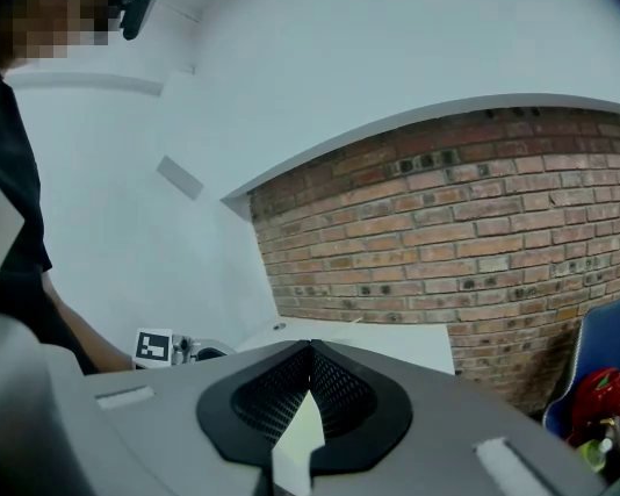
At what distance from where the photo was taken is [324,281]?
0.743 meters

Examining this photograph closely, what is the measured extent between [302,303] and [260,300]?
0.230m

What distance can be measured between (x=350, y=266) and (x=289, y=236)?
30.2 cm

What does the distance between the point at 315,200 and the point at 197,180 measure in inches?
20.80

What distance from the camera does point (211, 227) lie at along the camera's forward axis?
2.520ft

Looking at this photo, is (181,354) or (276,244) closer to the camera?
(181,354)

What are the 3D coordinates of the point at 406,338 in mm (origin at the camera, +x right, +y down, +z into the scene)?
(338, 312, 519)

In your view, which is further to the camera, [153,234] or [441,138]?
[153,234]

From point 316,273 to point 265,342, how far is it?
38.6 centimetres

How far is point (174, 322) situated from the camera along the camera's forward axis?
63.8 centimetres

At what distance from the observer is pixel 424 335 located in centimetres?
50.4

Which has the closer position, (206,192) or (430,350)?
(430,350)

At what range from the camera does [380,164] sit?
54.1 cm

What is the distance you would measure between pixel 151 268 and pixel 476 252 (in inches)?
48.36

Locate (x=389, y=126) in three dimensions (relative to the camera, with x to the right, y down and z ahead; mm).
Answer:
(224, -352, 426)

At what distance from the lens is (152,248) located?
24.45 inches

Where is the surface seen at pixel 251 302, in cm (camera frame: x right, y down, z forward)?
(-30.1, 27.7, 84.8)

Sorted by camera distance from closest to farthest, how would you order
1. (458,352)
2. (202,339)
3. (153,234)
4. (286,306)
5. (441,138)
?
1. (202,339)
2. (441,138)
3. (458,352)
4. (153,234)
5. (286,306)

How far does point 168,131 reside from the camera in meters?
0.583

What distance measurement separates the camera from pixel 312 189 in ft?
2.254

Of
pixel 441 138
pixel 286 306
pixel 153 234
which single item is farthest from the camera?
pixel 286 306

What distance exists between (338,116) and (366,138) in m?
0.160

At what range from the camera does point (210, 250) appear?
30.83 inches
